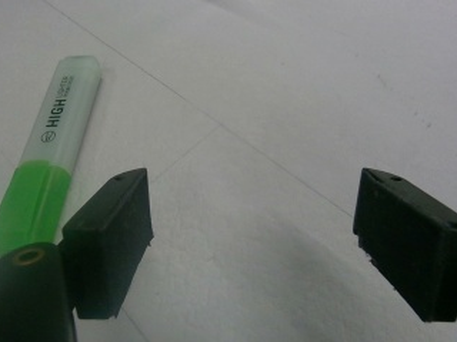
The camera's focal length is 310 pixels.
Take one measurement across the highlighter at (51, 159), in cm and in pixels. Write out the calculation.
Physical size: about 2.4 cm
Edge pixels: (25, 149), (73, 167)
Size in the image = sqrt((73 - 25)^2 + (167 - 149)^2) = 51 px
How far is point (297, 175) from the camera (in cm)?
15.0
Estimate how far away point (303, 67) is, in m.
0.189
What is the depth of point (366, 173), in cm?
9.1
